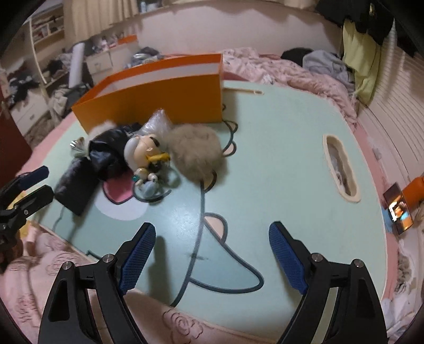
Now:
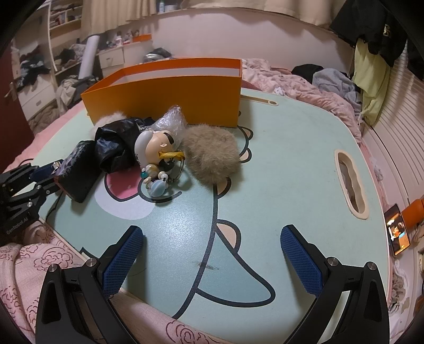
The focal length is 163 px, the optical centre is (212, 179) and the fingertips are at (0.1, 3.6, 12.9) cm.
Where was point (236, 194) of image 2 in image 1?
[222, 187]
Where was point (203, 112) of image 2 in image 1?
[187, 111]
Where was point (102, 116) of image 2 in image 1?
[94, 126]
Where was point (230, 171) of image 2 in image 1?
[213, 167]
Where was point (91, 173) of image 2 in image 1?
[89, 183]
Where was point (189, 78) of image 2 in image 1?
[169, 81]
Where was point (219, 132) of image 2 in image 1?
[200, 131]
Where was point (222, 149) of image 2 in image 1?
[204, 146]
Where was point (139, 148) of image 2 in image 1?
[128, 154]
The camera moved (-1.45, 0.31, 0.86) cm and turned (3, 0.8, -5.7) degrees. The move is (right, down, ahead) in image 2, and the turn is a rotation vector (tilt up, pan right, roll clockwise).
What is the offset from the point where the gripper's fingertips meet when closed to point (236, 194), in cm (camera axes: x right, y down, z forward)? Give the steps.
Match in image 1: (222, 187)
Lens distortion: small
Without the rotation = (222, 187) rotated by (-3, -0.8, 5.7) degrees = (218, 196)
Parallax in x = 218 - 236 = -18 px
Pixels from centre = 218 - 212 = 6 px
Depth = (focal length * move right - pixels from centre * move ahead) / parallax = (163 * (-1.45) - 6 * 0.86) / (-18) = (-236.35 - 5.16) / (-18) = -241.51 / (-18) = 13.4 cm
Right of the camera = (x - centre x) * depth / focal length = (236 - 212) * 13.4 / 163 = 2.0 cm
Down from the camera = (y - centre y) * depth / focal length = (194 - 179) * 13.4 / 163 = 1.2 cm
From the fingertips = (right, down, depth) - fingertips = (2.0, 1.2, 13.4) - (0.1, 3.6, 12.9) = (1.9, -2.4, 0.5) cm
Would the fingertips close on that exact spot? no
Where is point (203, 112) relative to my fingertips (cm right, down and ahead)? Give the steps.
Match in image 1: (187, 111)
Lens distortion: too large to triangulate
Depth by eye ~ 18.2 cm
Right of the camera ~ -1.0 cm
Down from the camera ~ -7.9 cm
From the fingertips = (right, down, depth) - fingertips = (-1.0, -7.9, 18.2) - (0.1, 3.6, 12.9) = (-1.1, -11.5, 5.3) cm
Would the fingertips close on that exact spot? no
